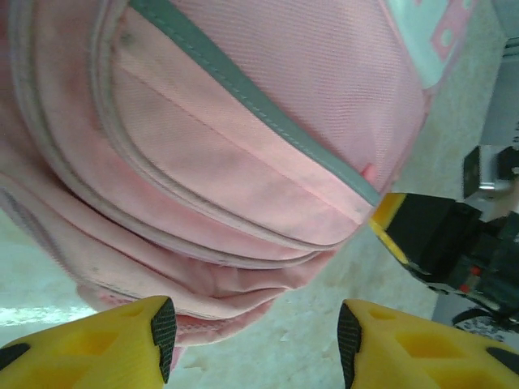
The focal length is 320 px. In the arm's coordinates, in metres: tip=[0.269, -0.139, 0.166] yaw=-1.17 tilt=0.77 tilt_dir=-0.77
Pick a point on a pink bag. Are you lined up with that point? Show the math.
Pink bag: pixel (199, 147)
Spot straight below the gripper: (140, 242)
Error right in the picture: about 0.019 m
Error up in the picture: about 0.046 m
Picture right, in the arm's axes = (cos(yaw), sin(yaw)) = (cos(-1.17), sin(-1.17)) = (0.390, -0.921)
Picture up, in the arm's axes = (-sin(yaw), cos(yaw)) = (0.921, 0.390)
Move = error right * picture right + error up * picture up = 0.019 * (0.390, -0.921) + 0.046 * (0.921, 0.390) = (0.050, 0.000) m
New position = tip + move = (0.269, -0.139) + (0.050, 0.000) = (0.319, -0.139) m
Distance to move = sqrt(0.050^2 + 0.000^2) = 0.050 m
Lined up (within 0.02 m)? 0.050 >= 0.02, so no
